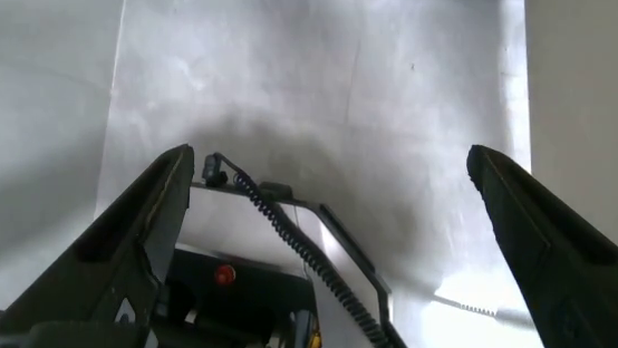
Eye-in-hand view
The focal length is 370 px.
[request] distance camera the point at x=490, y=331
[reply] 72.8 centimetres
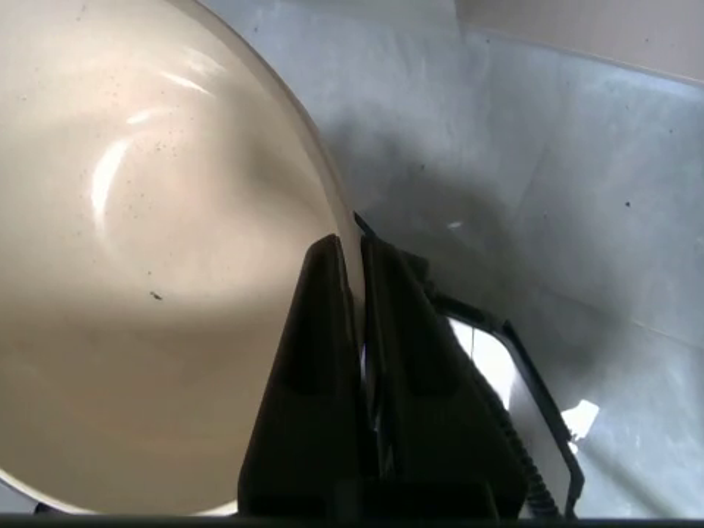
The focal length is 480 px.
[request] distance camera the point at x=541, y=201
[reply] 61.3 centimetres
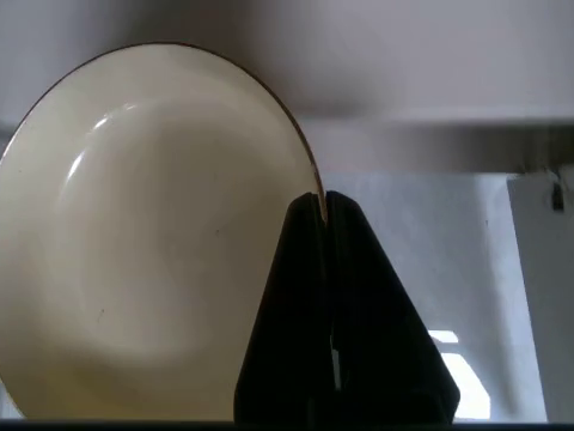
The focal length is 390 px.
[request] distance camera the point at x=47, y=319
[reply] 15.8 centimetres
